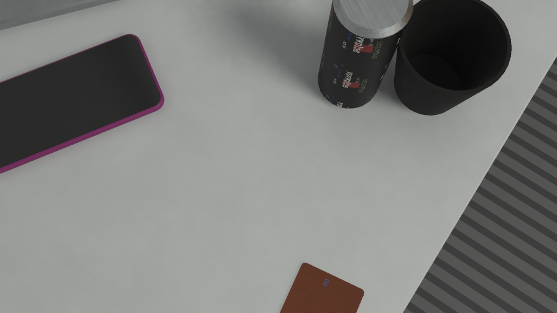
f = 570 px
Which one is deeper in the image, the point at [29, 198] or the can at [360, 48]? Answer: I'd go with the point at [29, 198].
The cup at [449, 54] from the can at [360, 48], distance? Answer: 145 millimeters
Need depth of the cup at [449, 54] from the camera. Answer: Close to 490 millimeters.
